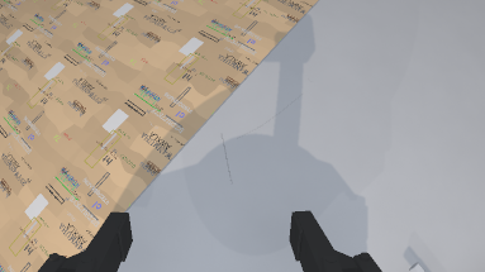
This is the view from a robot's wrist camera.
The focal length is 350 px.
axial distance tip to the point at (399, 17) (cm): 12.5
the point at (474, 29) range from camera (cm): 24.6
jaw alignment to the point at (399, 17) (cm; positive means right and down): [+16.1, -12.2]
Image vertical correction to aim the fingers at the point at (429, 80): up
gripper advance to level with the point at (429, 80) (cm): 7.8
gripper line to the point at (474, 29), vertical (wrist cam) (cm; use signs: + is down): -12.2
